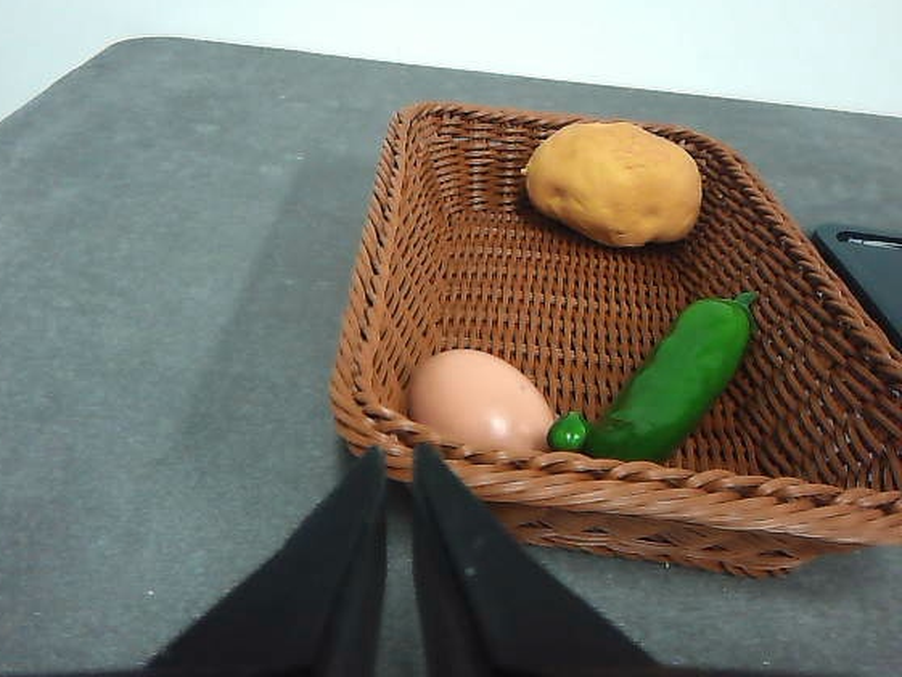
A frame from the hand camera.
Looking at the picture, what's the actual width of the orange-yellow fruit seen at (613, 184) (mm)? Digits only.
Answer:
63
What would the orange-yellow fruit seen at (613, 184) measure tip to tip (mm)? Digits only.
Answer:
91
For my depth test, please say which of the pale egg seen at (483, 402) and the wicker basket seen at (404, 250) is the farther object.
Answer:
wicker basket
